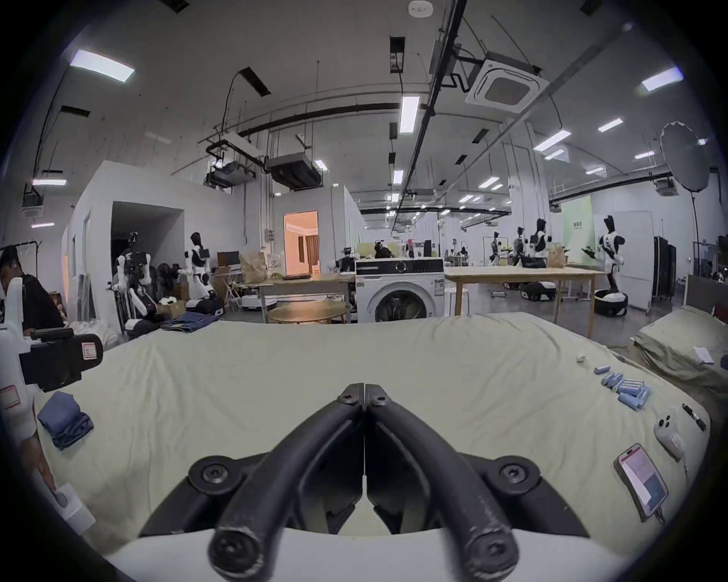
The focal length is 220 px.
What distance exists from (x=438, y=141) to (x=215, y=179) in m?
7.46

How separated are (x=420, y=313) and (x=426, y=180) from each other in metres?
8.25

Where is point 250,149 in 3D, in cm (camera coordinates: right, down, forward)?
(-244.9, -306.3, 360.1)

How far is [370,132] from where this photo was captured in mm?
5938

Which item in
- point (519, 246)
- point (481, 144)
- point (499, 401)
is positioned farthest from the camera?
point (481, 144)

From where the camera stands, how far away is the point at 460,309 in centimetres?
139.6

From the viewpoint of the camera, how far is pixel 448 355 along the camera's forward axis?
58.1cm

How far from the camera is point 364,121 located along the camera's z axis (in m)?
5.28

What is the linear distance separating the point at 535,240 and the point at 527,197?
2860 millimetres

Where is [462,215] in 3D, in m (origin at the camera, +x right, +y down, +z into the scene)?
(3.764, -2.911, 7.376)

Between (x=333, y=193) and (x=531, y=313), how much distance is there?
5906 mm

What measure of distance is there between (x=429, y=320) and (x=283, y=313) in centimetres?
133.2

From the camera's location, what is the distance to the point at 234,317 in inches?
129.96

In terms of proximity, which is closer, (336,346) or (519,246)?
(336,346)

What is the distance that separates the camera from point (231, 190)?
5363 mm

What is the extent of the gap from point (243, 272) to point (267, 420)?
145.8 centimetres

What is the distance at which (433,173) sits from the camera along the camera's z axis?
774.0 cm

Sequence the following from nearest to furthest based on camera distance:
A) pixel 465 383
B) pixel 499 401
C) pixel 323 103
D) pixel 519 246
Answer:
pixel 499 401, pixel 465 383, pixel 323 103, pixel 519 246

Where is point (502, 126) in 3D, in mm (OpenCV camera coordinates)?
(4459, -5274, 4601)

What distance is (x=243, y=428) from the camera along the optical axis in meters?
0.31

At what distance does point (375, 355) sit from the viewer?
0.64 meters

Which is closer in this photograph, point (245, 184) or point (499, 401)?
point (499, 401)

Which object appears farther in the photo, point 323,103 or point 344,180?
point 344,180
